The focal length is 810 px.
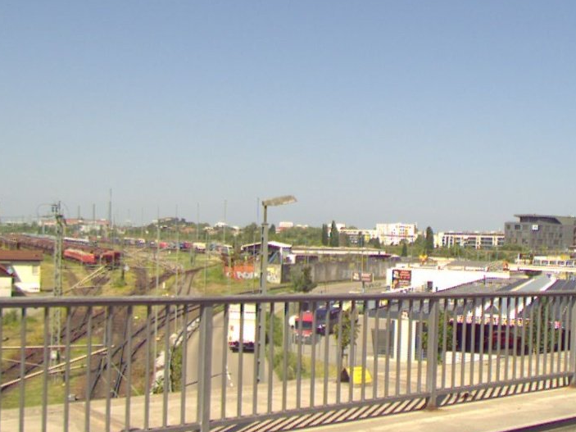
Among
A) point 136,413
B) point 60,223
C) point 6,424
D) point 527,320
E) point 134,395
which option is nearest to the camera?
point 527,320

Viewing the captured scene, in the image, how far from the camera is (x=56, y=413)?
4325 cm

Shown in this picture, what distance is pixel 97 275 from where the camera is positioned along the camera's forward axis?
54.8 meters

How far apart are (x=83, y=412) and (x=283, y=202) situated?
29.6 m

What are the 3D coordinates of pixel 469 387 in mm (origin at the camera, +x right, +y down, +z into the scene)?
(1637, 1489, 7195)

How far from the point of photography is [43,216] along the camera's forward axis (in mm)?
52561

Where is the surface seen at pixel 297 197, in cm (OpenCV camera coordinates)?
(25, -39, 1916)

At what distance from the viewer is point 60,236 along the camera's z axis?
53.7 meters

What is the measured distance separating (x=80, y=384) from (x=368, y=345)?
48.8 metres

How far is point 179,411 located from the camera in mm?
40156

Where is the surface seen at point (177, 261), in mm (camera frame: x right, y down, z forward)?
(-10385, 4137, 77029)

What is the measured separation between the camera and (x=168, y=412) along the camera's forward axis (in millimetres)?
41774

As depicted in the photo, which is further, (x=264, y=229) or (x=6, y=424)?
(x=6, y=424)

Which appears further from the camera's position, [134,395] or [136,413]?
[134,395]

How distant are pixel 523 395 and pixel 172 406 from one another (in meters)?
38.5

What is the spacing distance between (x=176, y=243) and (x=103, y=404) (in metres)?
31.3

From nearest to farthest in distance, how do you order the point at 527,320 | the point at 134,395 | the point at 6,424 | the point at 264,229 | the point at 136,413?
the point at 527,320, the point at 264,229, the point at 6,424, the point at 136,413, the point at 134,395

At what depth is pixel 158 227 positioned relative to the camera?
47.7 metres

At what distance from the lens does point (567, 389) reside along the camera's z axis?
8.06m

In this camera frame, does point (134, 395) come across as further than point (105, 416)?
Yes

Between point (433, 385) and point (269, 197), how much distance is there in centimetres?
1137

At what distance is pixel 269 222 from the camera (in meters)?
18.9

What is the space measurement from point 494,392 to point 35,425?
36965 millimetres
